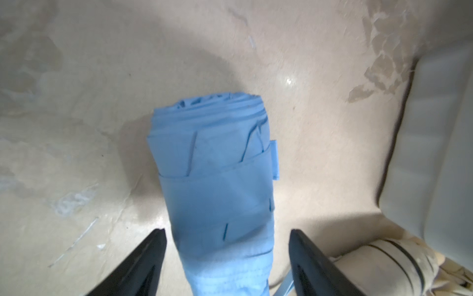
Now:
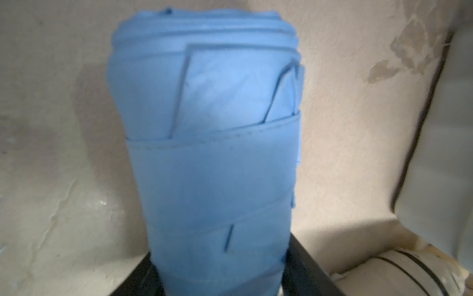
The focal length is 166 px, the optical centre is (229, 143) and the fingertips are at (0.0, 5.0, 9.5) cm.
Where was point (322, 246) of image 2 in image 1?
[318, 233]
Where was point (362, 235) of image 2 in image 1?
[352, 225]
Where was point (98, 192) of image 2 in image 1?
[154, 185]
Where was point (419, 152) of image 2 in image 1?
[395, 156]
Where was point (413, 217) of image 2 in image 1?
[393, 210]
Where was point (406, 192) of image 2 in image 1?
[387, 189]
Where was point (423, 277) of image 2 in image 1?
[401, 257]
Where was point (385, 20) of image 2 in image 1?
[358, 56]
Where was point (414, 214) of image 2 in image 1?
[392, 207]
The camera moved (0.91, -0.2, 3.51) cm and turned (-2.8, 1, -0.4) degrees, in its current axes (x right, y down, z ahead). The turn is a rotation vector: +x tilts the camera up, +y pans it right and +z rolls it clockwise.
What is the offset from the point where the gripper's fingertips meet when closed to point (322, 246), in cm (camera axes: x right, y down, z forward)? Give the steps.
Match in image 1: (318, 233)
Lens distortion: small
With the camera's turn undone = (318, 233) rotated by (2.8, -1, 0.4) degrees = (312, 223)
Disparity in y = 223 - 246 = -23 px
Pixels from centre = 223 - 143 = 80 px
Depth = (focal length · move down - pixels from centre · move ahead) / disparity = (166 · (-0.2) - 80 · 3.51) / (-23) = (-33.2 - 280.8) / (-23) = -314 / (-23) = 13.7 cm
Right of the camera ≈ 7.8 cm
Down from the camera ≈ 8.0 cm
From the fingertips = (right, down, depth) - fingertips = (7.8, 8.0, 13.7) - (0.0, 5.0, 9.5) = (7.8, 3.0, 4.2) cm
Between the fingers? no
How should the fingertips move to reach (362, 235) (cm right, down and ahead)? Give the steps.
Match in image 1: (352, 225)
Lens distortion: small
With the camera's turn undone = (352, 225) rotated by (2.8, -1, 0.4) degrees = (344, 215)
Disparity in y = 215 - 235 = -20 px
Pixels from centre = 215 - 143 = 72 px
Depth = (focal length · move down - pixels from centre · move ahead) / disparity = (166 · (-0.2) - 72 · 3.51) / (-20) = (-33.2 - 252.72) / (-20) = -285.92 / (-20) = 14.3 cm
Right of the camera ≈ 11.6 cm
Down from the camera ≈ 7.5 cm
From the fingertips = (right, down, depth) - fingertips = (11.6, 7.5, 14.3) - (0.0, 5.0, 9.5) = (11.6, 2.5, 4.8) cm
Between the fingers? no
